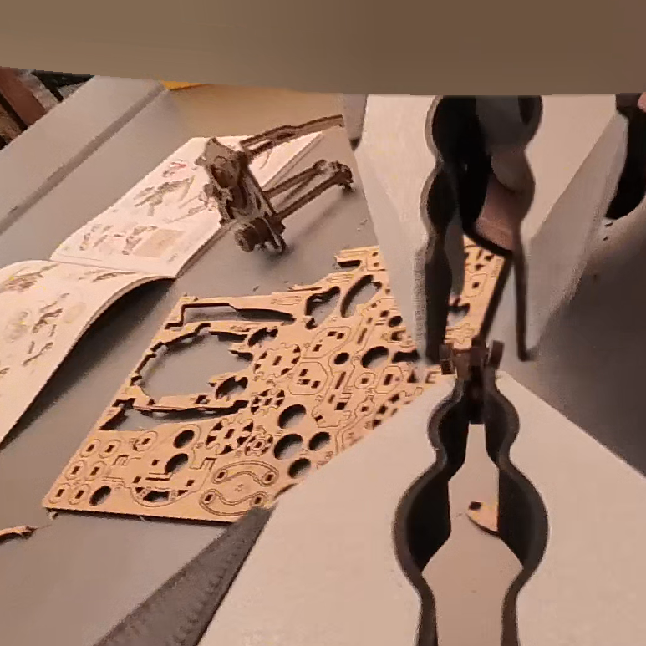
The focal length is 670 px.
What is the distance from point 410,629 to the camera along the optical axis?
7.2 cm

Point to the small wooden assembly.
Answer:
(471, 371)

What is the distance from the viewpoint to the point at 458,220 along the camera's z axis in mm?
212

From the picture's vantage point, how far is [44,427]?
1.216ft

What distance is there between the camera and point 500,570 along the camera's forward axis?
0.191m
